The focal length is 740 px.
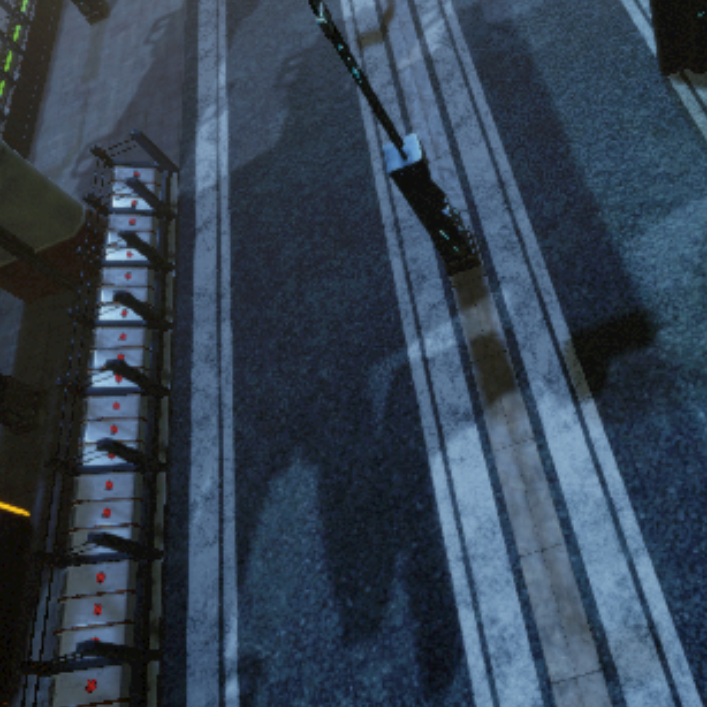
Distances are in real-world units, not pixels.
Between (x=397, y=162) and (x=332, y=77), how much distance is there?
601 centimetres

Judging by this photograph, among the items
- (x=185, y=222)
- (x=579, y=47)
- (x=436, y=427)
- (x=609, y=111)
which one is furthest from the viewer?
(x=185, y=222)

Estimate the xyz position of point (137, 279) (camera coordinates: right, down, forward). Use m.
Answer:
(-3.64, -1.36, 13.03)

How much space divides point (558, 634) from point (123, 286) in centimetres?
860

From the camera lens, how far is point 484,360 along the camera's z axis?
10.0m

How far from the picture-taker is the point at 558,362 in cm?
957

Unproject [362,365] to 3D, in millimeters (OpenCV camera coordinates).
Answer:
(171, 86, 10871)

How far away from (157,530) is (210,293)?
3741mm

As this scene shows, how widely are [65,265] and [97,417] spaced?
3401mm

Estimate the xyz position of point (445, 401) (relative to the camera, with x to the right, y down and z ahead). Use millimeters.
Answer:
(1263, 573, 10071)

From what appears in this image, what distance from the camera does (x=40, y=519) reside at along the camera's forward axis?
40.2 feet

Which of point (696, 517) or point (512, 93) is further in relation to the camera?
point (512, 93)

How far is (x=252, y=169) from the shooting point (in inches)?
538

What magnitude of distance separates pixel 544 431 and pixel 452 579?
79.3 inches

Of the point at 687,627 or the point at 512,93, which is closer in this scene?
the point at 687,627

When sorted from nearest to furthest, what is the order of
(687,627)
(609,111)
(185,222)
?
(687,627)
(609,111)
(185,222)

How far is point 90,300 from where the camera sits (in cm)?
1395

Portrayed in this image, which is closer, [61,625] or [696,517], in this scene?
[696,517]

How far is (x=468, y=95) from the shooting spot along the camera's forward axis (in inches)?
478

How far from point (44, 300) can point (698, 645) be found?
39.5 ft

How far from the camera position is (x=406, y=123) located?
41.1 ft

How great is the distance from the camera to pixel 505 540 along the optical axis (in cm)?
908

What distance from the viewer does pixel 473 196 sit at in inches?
443
